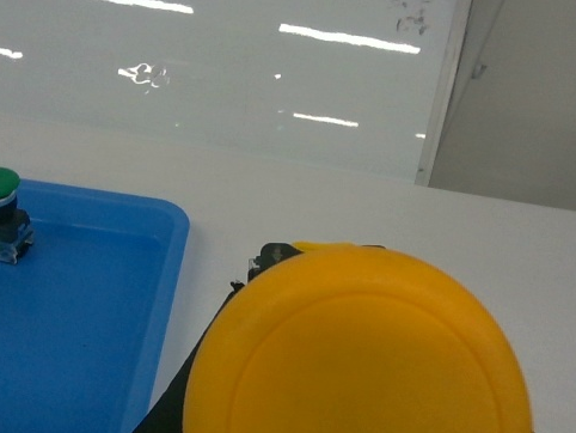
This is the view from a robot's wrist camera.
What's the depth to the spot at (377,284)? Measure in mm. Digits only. 62
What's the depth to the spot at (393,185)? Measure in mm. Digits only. 614
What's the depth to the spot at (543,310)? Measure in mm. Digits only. 491
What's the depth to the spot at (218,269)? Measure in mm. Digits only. 437
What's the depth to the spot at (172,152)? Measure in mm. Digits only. 580
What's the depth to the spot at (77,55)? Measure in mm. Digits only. 570
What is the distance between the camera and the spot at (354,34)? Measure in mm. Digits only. 591
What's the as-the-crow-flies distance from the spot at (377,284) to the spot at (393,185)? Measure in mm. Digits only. 567
